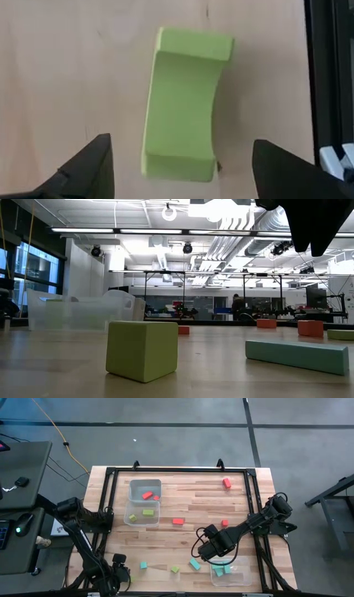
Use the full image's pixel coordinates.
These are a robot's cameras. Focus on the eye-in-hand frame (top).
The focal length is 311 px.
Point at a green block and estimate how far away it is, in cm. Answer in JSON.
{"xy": [183, 106], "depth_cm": 12.8}
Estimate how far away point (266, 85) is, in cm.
14.8
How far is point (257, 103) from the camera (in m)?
0.148
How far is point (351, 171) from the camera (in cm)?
15.2
